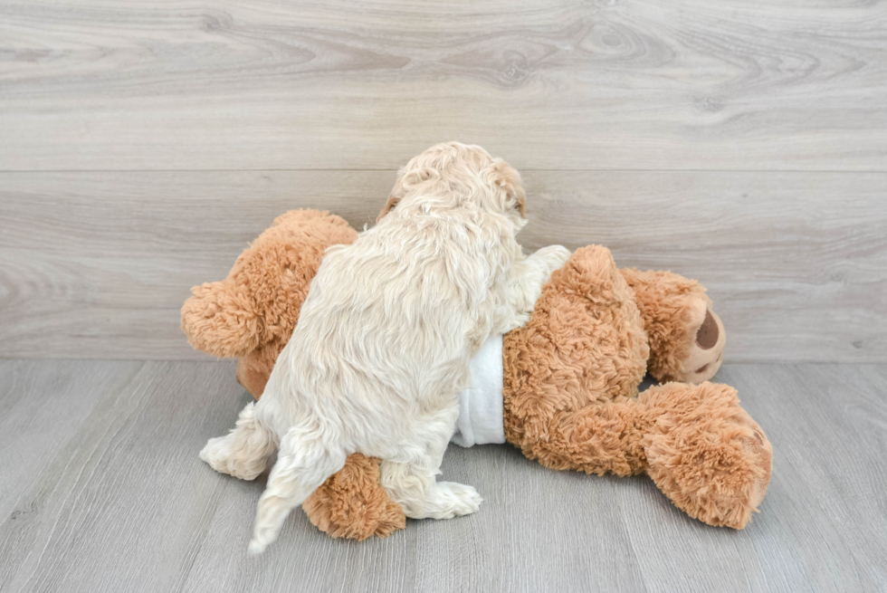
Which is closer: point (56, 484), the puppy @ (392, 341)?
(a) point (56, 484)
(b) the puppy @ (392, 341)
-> b
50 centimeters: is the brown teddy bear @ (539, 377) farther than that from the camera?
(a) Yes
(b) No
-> a
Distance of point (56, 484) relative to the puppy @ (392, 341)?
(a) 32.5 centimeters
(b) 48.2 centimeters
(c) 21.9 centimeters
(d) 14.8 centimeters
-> a
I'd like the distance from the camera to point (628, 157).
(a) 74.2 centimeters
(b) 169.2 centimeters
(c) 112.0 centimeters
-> a
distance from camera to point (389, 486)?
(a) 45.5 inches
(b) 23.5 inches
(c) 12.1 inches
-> b
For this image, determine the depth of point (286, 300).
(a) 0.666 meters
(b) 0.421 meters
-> a
